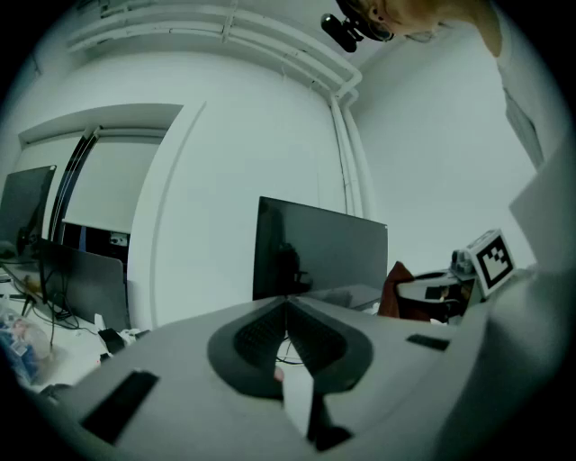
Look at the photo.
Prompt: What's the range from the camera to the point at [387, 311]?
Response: 0.176 m

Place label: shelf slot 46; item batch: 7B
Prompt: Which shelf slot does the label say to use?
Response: Shelf slot 46

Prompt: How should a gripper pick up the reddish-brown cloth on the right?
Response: Pinch a loose fold gently and lift slowly so it doesn't drag nearby items along.

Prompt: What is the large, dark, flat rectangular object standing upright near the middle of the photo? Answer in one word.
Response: Monitor

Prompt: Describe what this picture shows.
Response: A fisheye view from a black gripper over a pale table shows a dark monitor, a reddish-brown cloth, a cube with a black-and-white marker, more screens on the left, and part of a person at the top right.

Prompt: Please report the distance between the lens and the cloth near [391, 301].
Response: 0.177 m

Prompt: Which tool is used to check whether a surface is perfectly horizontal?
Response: A spirit level

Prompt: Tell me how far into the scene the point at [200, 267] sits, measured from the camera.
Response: 0.446 m

